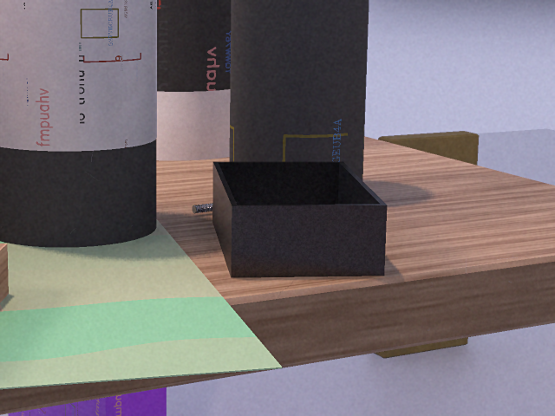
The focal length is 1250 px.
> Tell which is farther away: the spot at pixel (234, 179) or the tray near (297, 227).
The spot at pixel (234, 179)
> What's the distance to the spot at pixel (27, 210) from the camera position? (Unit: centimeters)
51 cm
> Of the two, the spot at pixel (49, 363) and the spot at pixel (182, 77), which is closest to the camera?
The spot at pixel (49, 363)
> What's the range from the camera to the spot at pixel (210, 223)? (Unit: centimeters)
57 cm
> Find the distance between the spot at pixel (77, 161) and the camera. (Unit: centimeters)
51 cm
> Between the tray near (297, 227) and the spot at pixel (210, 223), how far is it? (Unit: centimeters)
10 cm
